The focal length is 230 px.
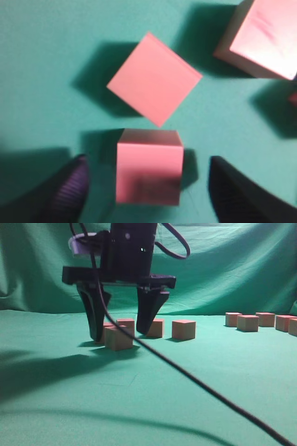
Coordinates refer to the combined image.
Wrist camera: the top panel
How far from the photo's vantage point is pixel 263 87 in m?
0.131

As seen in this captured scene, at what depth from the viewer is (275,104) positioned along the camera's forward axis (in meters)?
0.132

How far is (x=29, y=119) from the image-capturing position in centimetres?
13.5

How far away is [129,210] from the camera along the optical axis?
143 mm

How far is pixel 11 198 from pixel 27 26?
0.343ft

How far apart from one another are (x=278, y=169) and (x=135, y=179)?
0.089 metres

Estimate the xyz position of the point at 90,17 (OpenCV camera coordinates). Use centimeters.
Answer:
(-3.3, -4.8, 12.7)

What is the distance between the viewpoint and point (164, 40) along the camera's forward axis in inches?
5.05

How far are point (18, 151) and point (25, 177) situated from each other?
1.7 centimetres

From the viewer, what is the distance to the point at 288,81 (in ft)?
0.426

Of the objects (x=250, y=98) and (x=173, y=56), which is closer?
(x=173, y=56)

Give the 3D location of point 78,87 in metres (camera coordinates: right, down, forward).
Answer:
(-0.041, -0.009, 0.132)

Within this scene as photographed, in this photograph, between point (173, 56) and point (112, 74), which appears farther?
point (112, 74)

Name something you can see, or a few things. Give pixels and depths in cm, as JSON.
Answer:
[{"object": "turned cube", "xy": [154, 83], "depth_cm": 10.1}]

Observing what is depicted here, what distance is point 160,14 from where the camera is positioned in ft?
0.414

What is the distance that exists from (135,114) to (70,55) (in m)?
0.050

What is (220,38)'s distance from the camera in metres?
0.128
